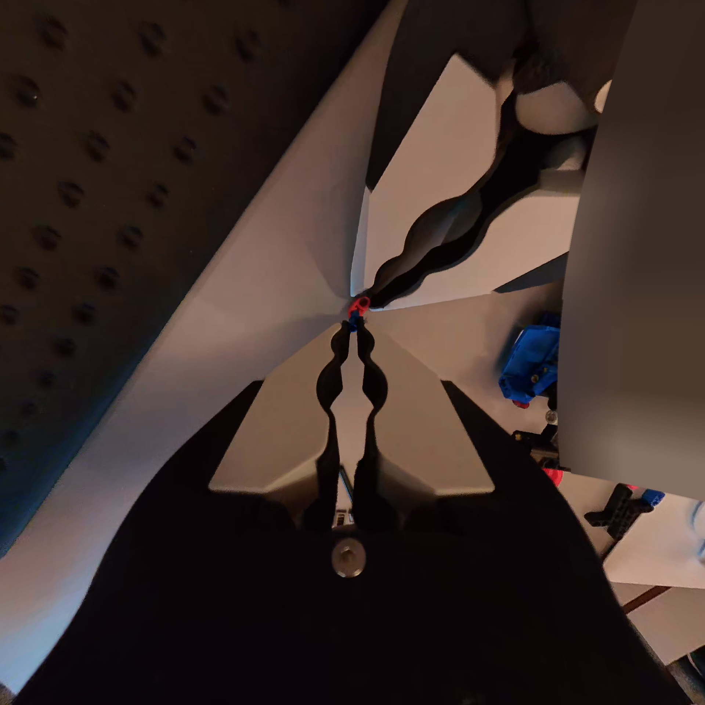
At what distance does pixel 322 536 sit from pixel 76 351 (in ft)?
0.53

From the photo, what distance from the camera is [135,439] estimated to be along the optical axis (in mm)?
185

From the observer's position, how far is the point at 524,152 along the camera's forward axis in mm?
100

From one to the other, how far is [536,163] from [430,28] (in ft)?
0.17

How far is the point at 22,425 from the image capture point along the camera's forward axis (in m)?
0.15

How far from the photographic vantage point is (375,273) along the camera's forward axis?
12.9 cm

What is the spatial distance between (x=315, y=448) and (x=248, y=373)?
11.8 centimetres

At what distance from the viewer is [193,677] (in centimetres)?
3.8

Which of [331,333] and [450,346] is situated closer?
[331,333]

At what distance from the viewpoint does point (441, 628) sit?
0.04 meters

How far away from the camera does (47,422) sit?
0.512 ft

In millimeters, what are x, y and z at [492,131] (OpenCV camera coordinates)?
(37, -58, 78)

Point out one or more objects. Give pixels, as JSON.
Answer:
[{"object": "tiny blue pin", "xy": [354, 316]}]

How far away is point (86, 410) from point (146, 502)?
0.474 feet

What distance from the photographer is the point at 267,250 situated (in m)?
0.15

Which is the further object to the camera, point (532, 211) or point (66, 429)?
point (66, 429)

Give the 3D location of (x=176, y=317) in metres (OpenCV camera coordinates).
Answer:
(-0.095, -0.019, 0.160)

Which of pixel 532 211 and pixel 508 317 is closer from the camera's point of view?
pixel 532 211
